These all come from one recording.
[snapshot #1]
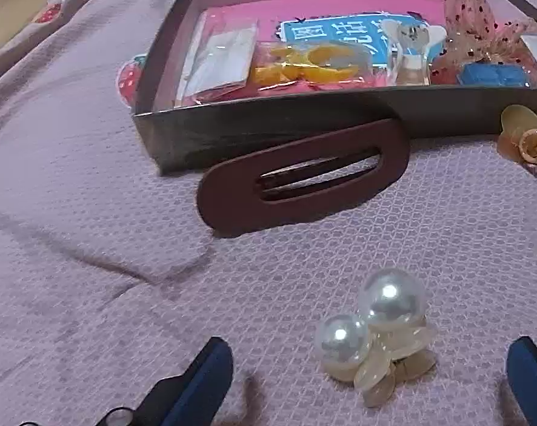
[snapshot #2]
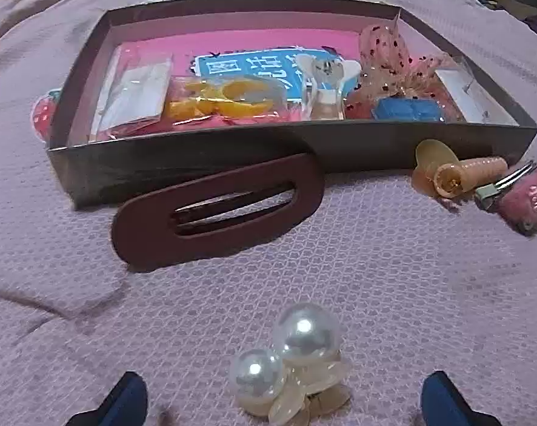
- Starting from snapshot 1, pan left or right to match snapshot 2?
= right
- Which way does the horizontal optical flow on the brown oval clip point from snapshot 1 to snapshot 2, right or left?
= left
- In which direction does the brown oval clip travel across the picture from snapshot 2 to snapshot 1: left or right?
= right
